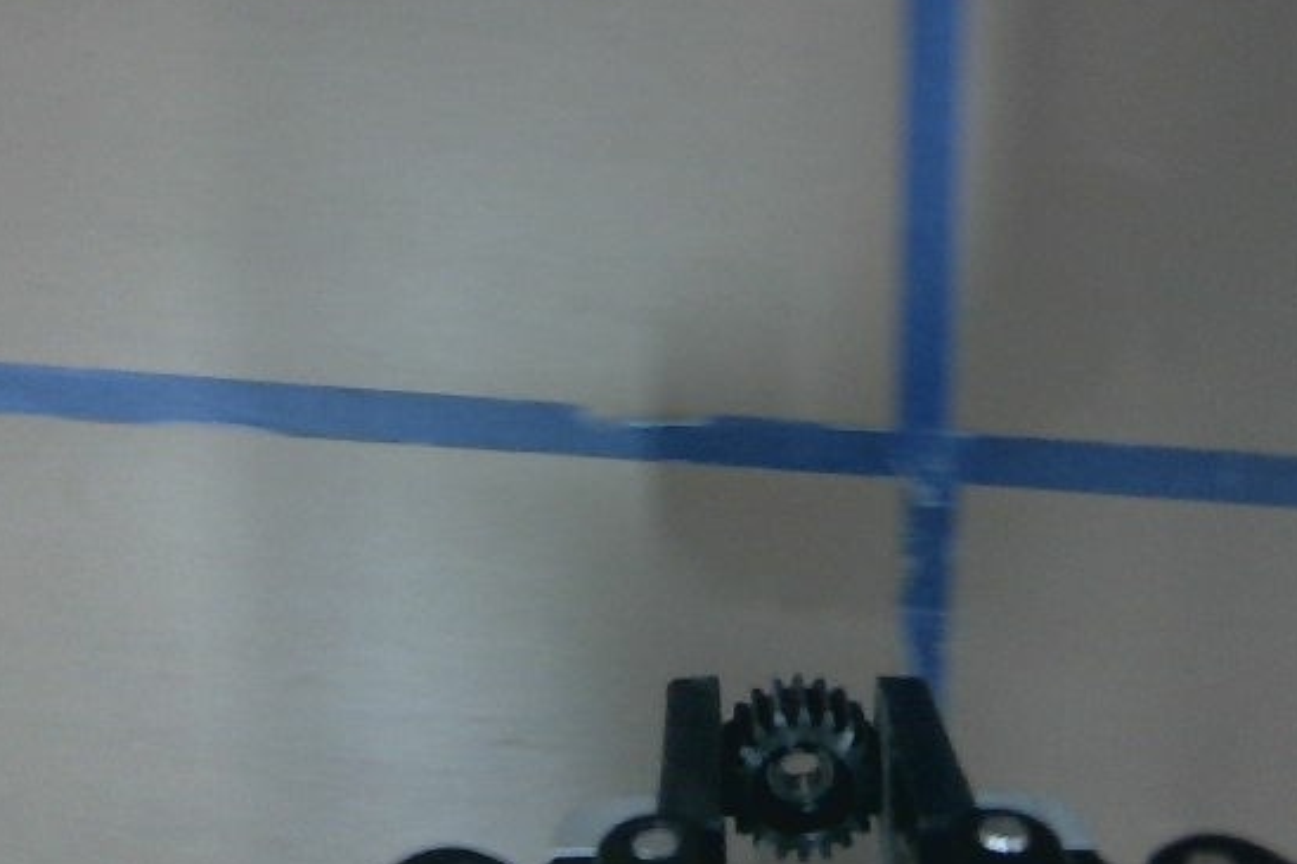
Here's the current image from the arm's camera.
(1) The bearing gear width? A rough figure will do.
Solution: approx. 19 mm
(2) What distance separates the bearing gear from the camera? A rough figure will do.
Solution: approx. 137 mm
